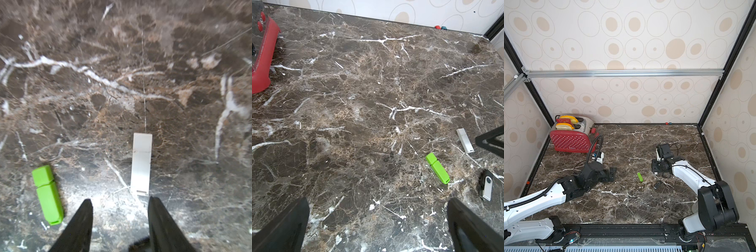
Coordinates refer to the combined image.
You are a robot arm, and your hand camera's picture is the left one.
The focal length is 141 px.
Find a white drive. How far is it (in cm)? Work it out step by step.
Location: (141, 164)
Edge pixels: (139, 195), (143, 133)
Size in pixels = sqrt((143 - 139)^2 + (195 - 133)^2) = 62 px
Actual size: about 5.6 cm
Depth = focal length * actual size / size in pixels = 141 * 5.6 / 62 = 12.7 cm
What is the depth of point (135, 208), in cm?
14.6
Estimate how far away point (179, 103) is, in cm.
13.5
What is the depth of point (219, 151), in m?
0.130
